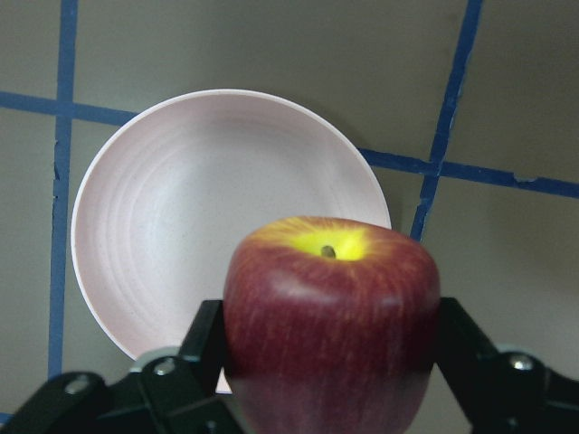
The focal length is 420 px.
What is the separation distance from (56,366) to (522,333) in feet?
1.120

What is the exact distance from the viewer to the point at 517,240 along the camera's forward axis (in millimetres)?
292

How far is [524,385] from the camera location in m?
0.096

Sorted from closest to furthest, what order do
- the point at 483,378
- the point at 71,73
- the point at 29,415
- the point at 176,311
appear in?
1. the point at 29,415
2. the point at 483,378
3. the point at 71,73
4. the point at 176,311

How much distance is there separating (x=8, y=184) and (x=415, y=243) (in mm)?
265

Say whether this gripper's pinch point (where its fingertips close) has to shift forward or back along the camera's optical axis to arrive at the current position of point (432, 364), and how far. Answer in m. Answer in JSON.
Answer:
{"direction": "back", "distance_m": 0.022}

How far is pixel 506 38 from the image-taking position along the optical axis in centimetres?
25.9

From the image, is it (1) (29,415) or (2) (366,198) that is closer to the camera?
(1) (29,415)

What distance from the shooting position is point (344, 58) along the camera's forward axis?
26.0 cm

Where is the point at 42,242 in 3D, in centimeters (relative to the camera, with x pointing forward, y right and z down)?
(28.5, -17.1, 1.9)

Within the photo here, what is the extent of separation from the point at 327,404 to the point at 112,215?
204mm

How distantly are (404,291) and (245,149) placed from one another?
0.171 metres

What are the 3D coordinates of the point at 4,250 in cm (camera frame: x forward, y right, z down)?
(28.6, -19.8, 2.4)

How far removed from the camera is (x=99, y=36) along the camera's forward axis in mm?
254

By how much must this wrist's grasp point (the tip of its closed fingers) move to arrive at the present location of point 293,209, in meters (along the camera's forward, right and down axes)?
(0.119, -0.014, -0.043)

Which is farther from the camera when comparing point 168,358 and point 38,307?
point 38,307

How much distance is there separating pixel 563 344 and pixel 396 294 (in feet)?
0.880

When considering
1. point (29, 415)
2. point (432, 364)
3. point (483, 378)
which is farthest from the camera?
point (432, 364)

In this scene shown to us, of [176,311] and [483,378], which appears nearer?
[483,378]

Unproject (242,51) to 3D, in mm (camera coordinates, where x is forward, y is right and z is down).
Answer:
(258, -33, -100)

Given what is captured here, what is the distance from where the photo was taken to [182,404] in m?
0.088

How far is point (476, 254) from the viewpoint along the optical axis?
29.3 centimetres

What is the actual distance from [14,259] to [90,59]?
0.477ft

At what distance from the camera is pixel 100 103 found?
10.38 inches

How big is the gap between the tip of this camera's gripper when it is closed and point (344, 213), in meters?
0.124

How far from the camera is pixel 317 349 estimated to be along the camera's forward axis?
0.114 m

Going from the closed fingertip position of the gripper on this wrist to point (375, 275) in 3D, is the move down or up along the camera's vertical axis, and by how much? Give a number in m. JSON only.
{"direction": "up", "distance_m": 0.022}
